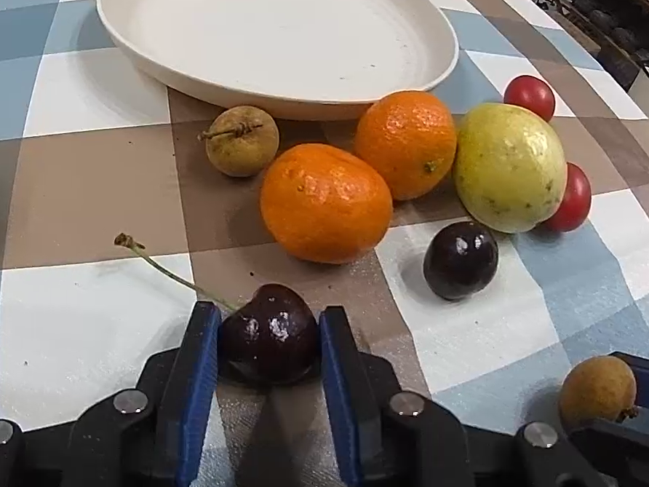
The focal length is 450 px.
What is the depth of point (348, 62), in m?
0.28
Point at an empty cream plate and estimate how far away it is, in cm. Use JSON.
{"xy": [165, 66], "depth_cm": 19.9}
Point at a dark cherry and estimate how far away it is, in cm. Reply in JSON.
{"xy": [271, 328], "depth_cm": 13.3}
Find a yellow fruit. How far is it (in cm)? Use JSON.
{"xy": [511, 168], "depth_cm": 17.5}
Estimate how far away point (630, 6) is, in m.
1.26
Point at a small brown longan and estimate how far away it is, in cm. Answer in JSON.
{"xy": [594, 390], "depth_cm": 11.2}
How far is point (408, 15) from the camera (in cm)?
31.2
